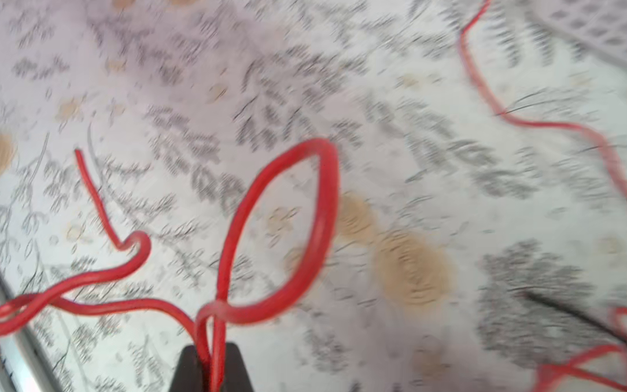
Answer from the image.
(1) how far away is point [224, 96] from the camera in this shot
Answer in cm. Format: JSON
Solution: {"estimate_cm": 26.8}
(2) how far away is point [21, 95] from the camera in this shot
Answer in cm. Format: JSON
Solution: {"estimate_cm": 25.5}
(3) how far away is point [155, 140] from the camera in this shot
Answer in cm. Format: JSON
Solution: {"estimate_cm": 25.2}
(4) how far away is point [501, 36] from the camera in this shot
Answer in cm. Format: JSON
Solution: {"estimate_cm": 30.0}
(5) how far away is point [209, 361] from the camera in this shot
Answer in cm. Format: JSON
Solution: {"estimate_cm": 8.8}
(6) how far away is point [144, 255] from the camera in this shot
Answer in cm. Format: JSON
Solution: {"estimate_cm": 22.0}
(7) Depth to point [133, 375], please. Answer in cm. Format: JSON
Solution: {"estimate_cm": 20.5}
